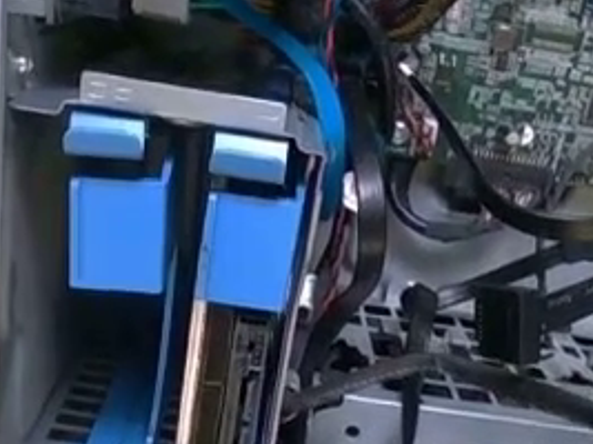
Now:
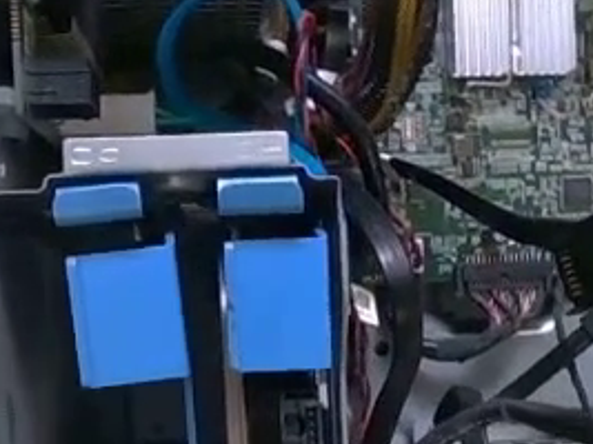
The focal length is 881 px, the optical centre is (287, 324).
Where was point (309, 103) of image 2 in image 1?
[338, 18]
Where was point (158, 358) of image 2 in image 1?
[138, 275]
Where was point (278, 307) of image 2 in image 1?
[248, 255]
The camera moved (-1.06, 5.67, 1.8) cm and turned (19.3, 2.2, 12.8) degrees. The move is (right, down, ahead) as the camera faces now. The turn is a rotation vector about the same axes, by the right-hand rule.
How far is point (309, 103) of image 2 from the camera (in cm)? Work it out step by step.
In image 1: (338, 18)
Lens distortion: small
Corrected for the turn = (338, 18) rotated by (-19.3, -2.2, -12.8) degrees = (269, 324)
Disparity in y = 324 - 103 = 221 px
Pixels from centre = 324 - 324 = 0 px
Depth = (focal length * move down - pixels from centre * move ahead) / disparity = (881 * 5.67 - 0 * 1.8) / 221 = (4995.27 - 0) / 221 = 4995.27 / 221 = 22.6 cm
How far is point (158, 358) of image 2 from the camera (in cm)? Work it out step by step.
In image 1: (138, 275)
Lens distortion: small
Corrected for the turn = (138, 275) rotated by (-19.3, -2.2, -12.8) degrees = (122, 618)
Disparity in y = 618 - 358 = 260 px
Pixels from centre = 618 - 324 = 294 px
Depth = (focal length * move down - pixels from centre * move ahead) / disparity = (881 * 5.67 - 294 * 1.8) / 260 = (4995.27 - 529.2) / 260 = 4466.07 / 260 = 17.2 cm
